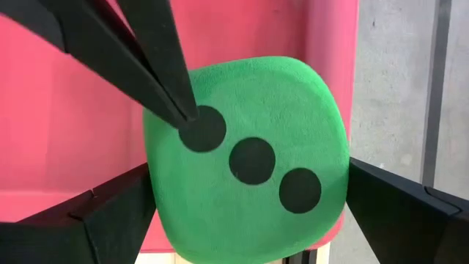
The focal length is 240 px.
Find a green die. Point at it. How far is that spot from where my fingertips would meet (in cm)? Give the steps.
Where the fingertips would meet: at (257, 171), depth ≈ 10.9 cm
Green die: at (249, 161), depth ≈ 8.9 cm
Forward = object depth − fingertip depth = 8.9 − 10.9 = -2.0 cm
Right of the fingertips ≈ -0.5 cm
Down from the fingertips ≈ -0.7 cm
Distance = √(forward² + right² + down²) = √((-2.0)² + (-0.5)² + (-0.7)²) = 2.2 cm
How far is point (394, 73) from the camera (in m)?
1.156
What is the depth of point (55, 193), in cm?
17.2
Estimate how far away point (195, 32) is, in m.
0.186
